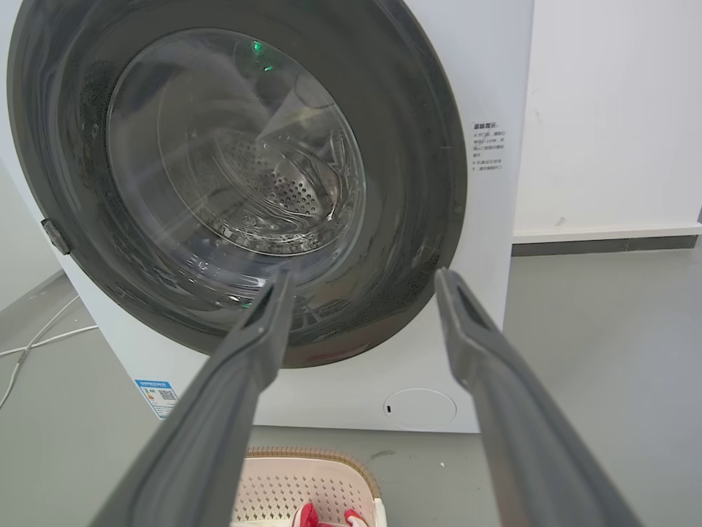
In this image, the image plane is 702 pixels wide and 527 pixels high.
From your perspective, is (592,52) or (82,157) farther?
(592,52)

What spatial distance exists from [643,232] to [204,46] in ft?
3.275

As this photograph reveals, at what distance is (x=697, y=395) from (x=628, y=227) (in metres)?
0.443

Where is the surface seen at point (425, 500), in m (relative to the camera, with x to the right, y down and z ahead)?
(0.110, 0.352, 0.532)

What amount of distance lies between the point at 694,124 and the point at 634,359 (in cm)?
52.0

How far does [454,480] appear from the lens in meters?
0.549

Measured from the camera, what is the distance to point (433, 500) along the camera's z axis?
530 millimetres

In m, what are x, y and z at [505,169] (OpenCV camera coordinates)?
(0.139, -0.085, 0.321)

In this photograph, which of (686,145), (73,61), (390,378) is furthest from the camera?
(686,145)

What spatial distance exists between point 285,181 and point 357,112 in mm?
156

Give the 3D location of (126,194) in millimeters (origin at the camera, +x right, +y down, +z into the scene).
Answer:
(-273, -84, 443)

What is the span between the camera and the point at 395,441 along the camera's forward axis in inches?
24.41

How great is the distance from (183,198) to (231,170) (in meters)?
0.077

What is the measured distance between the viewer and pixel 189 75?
377 mm

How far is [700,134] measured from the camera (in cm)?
72.8

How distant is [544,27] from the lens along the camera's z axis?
69.6 centimetres

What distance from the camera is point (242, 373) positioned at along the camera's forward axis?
0.081 meters

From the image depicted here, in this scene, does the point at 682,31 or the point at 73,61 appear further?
the point at 682,31

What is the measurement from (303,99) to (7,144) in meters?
0.346

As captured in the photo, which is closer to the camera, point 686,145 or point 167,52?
point 167,52

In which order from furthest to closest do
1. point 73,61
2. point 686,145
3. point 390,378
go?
1. point 686,145
2. point 390,378
3. point 73,61

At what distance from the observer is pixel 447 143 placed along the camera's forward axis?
11.64 inches

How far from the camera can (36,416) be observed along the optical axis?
80.7cm
